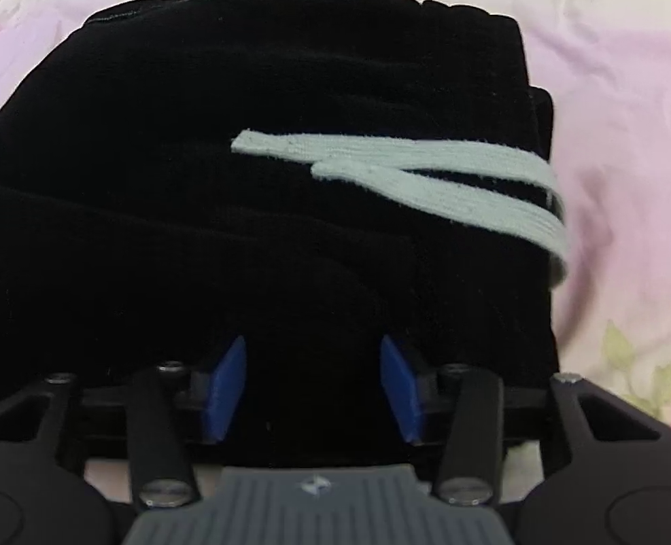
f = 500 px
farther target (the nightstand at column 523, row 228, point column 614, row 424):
Nightstand not visible
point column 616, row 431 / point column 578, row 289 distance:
16 centimetres
